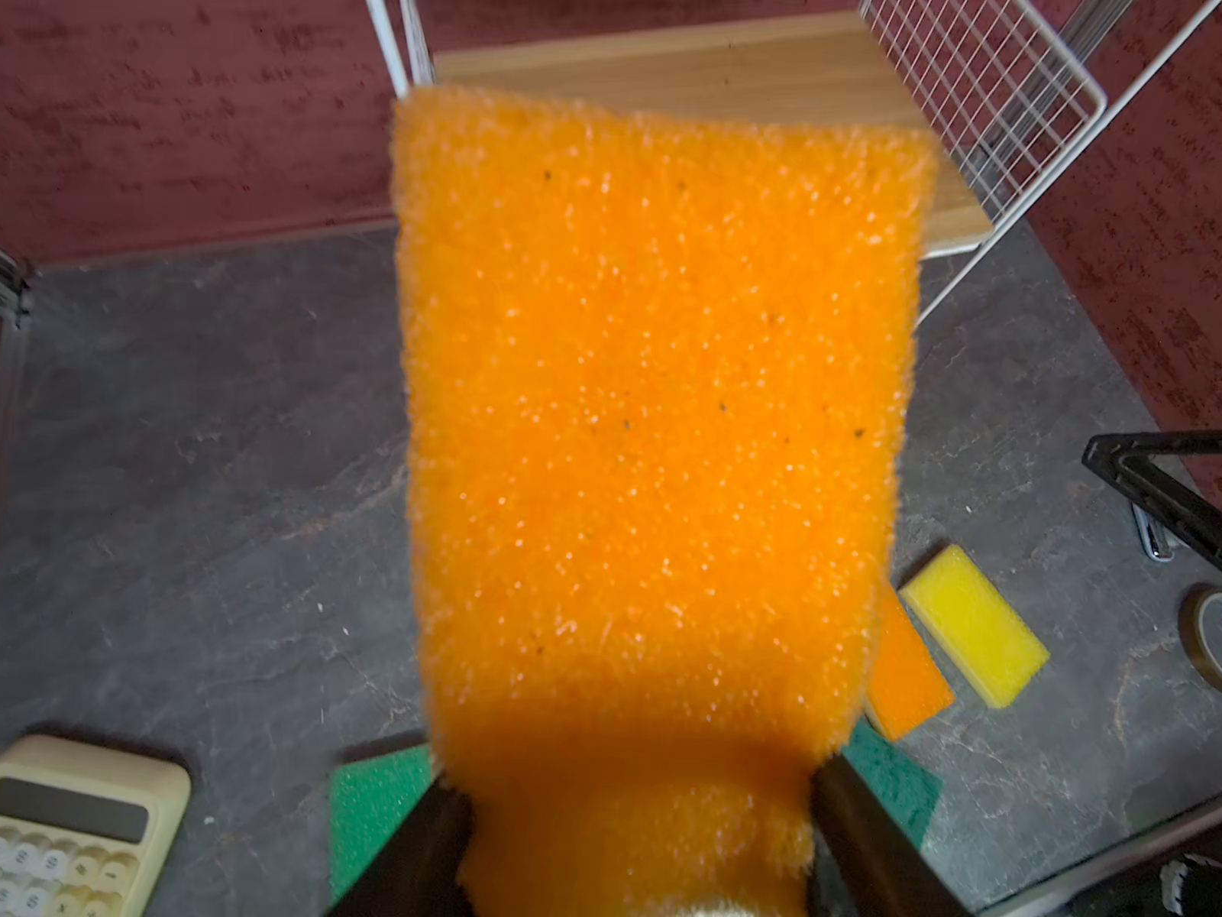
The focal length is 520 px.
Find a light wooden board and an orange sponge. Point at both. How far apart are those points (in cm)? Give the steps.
Light wooden board: at (790, 68), depth ≈ 33.2 cm
Orange sponge: at (658, 281), depth ≈ 6.3 cm
Offset across the image ≈ 23.2 cm
Depth offset = 33.2 − 6.3 = 26.9 cm
Distance = √(offset across the image² + depth offset²) = √(23.2² + 26.9²) = 35.5 cm
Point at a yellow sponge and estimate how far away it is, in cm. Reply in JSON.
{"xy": [953, 597], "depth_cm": 46.1}
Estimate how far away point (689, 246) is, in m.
0.06
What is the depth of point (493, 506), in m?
0.07
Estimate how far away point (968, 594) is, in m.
0.46
